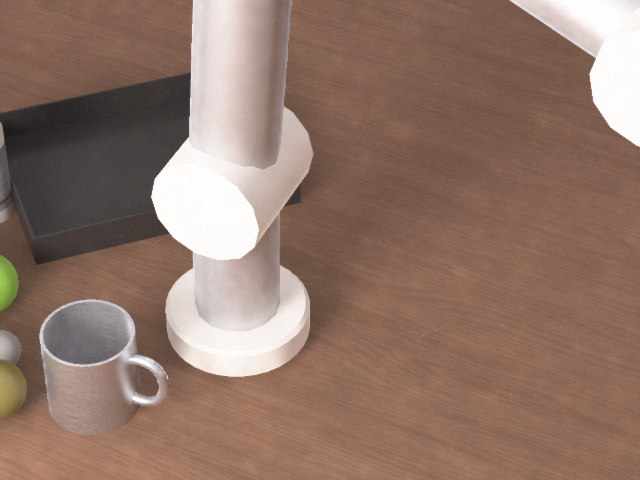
The camera is separated from the mug seen at column 96, row 385 by 1.66 m.
The camera is separated from the spot at pixel column 189, row 147 by 1.64 m.
Along the camera's viewing axis, the spot at pixel column 106, row 134 is 2.03 m out.
The estimated depth of the spot at pixel column 261, row 220 from the camera is 1.63 m.
